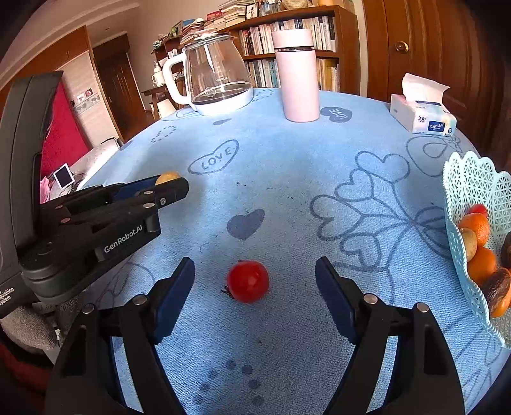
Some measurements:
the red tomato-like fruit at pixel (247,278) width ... 28mm
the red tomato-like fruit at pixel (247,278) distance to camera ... 118mm
